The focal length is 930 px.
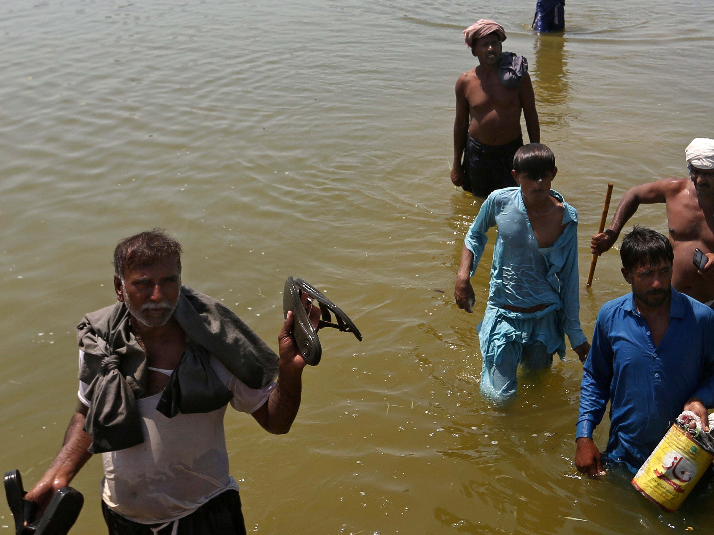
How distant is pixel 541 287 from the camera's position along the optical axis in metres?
4.69

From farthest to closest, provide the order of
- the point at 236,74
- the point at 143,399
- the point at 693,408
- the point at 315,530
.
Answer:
1. the point at 236,74
2. the point at 315,530
3. the point at 693,408
4. the point at 143,399

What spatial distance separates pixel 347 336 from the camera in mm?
6109

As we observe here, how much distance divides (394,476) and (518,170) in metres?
1.65

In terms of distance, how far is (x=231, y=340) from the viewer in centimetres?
309

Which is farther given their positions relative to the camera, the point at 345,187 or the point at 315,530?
the point at 345,187

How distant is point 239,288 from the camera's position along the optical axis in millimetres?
6753

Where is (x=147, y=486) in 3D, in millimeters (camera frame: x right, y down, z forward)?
(-674, 711, 3245)

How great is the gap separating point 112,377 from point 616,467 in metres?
2.30

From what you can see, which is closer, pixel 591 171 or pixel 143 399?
pixel 143 399

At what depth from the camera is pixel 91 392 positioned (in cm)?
316

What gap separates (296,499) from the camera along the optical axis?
184 inches

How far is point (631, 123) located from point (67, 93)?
6.62 metres

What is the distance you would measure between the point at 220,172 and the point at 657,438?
18.8 ft

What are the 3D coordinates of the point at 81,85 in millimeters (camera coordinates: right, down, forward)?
(-3332, -2251, 11717)

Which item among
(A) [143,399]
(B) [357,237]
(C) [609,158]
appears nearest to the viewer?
(A) [143,399]

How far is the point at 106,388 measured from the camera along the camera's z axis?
3108 millimetres

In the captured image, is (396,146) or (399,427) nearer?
(399,427)

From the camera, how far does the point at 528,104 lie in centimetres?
641

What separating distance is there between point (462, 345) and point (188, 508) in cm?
292

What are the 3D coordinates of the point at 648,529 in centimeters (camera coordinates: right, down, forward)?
(132, 118, 419)

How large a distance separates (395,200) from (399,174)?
669 millimetres

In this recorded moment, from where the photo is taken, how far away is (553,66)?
13037mm
